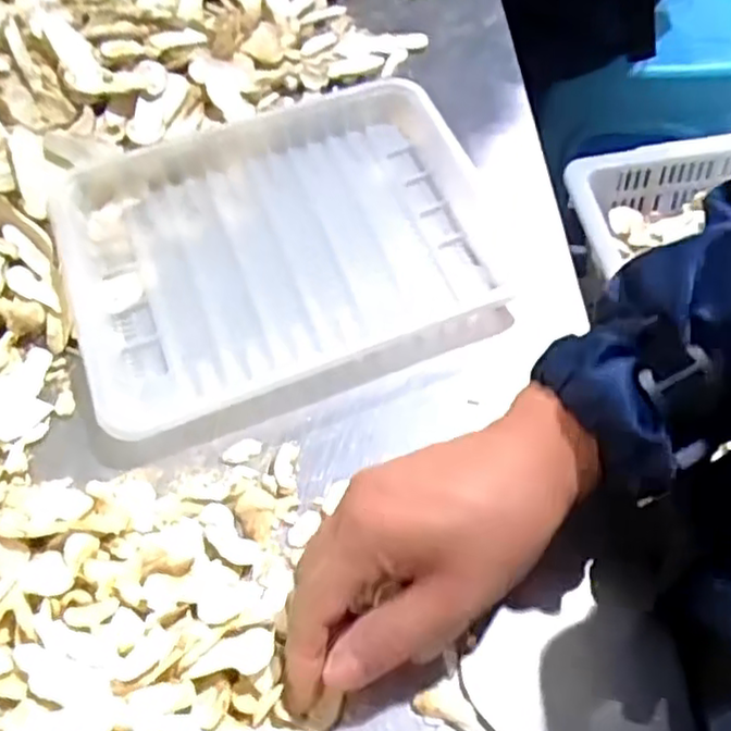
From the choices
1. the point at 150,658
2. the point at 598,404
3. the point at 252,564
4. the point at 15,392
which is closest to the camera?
the point at 598,404

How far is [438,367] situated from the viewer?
435 millimetres

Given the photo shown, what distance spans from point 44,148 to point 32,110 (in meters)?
0.025

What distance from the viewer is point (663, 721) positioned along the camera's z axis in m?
0.327

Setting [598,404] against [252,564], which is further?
[252,564]

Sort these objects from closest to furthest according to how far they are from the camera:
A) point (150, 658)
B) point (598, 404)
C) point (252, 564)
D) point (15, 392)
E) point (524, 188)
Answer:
point (598, 404) < point (150, 658) < point (252, 564) < point (15, 392) < point (524, 188)

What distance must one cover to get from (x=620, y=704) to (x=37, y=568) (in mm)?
279

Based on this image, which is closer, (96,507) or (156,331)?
(96,507)

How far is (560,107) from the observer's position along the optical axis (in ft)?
2.992

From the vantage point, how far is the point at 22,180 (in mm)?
470

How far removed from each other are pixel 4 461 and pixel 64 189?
0.589ft

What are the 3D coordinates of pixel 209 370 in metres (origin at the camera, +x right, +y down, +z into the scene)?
(-0.091, 0.003, 0.441)

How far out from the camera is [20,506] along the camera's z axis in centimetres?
39.0

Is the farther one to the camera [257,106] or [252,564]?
[257,106]

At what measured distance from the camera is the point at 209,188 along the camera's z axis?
508 millimetres

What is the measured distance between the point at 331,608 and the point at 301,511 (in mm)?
87

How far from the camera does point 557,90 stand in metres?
0.901

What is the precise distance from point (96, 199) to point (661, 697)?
434 millimetres

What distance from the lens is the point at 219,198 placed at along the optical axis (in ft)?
1.652

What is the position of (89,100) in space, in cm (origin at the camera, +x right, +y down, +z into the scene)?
(-18.4, -17.6, 50.3)

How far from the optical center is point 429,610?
0.982ft

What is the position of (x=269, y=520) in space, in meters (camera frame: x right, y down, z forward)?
(-0.049, 0.080, 0.387)

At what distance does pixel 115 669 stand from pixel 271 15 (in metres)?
0.505
